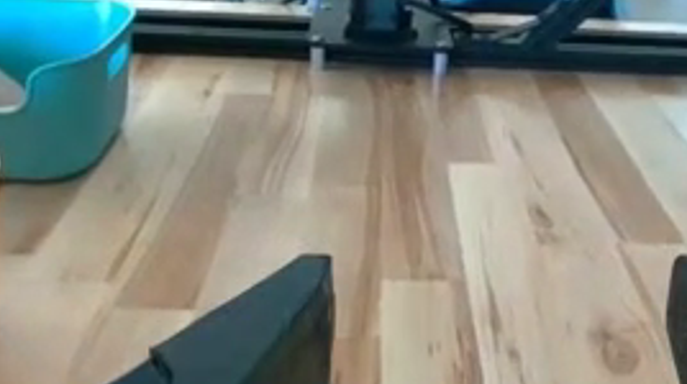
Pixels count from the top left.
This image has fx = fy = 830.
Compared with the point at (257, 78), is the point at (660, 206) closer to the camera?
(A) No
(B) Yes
B

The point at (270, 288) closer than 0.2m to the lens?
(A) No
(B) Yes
B

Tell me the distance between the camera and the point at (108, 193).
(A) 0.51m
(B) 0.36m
A

